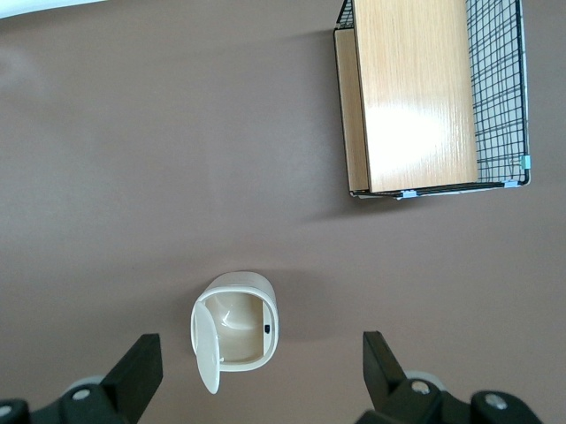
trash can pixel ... (240, 331)
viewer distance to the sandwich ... Not in view.
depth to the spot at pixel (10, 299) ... 64 cm.
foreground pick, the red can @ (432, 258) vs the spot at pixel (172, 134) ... No red can in view.
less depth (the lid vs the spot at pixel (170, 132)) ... The lid.
